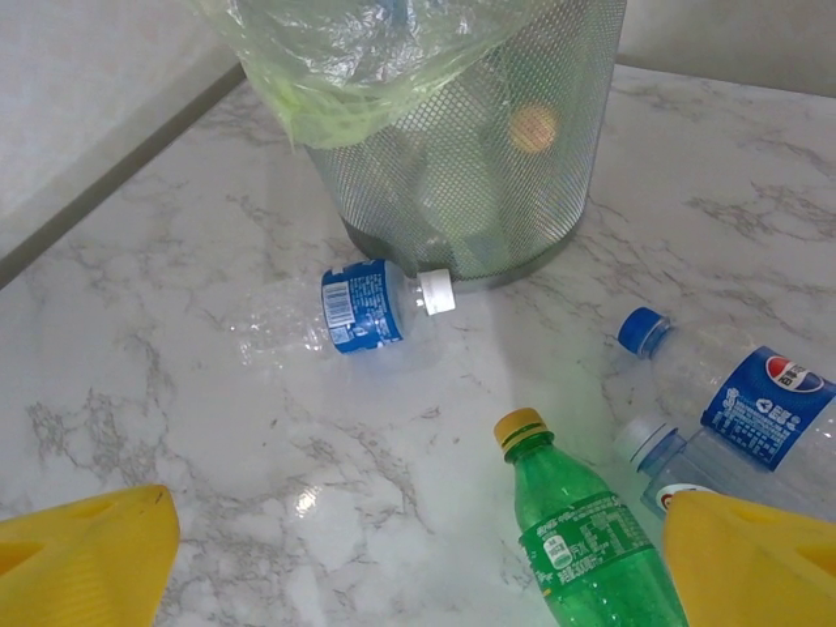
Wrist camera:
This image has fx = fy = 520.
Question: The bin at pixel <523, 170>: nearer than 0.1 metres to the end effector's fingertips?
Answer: No.

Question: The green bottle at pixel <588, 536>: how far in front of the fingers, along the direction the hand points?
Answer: Around 0.107 metres.

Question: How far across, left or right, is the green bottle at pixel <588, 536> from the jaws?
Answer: Right: 0.078 metres.

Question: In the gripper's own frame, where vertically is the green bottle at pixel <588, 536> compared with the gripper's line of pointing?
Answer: Down: 0.122 metres.

